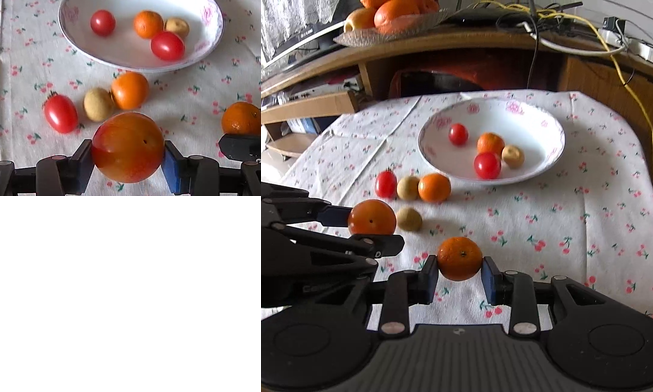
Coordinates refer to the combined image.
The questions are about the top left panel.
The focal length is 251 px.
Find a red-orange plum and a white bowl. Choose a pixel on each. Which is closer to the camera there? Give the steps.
Red-orange plum: at (128, 147), depth ≈ 11.8 cm
White bowl: at (214, 10), depth ≈ 26.2 cm
Comparison: 11.8 < 26.2
Closer: red-orange plum
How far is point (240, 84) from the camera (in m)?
0.240
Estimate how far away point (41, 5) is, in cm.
30.9
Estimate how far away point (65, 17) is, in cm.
24.9
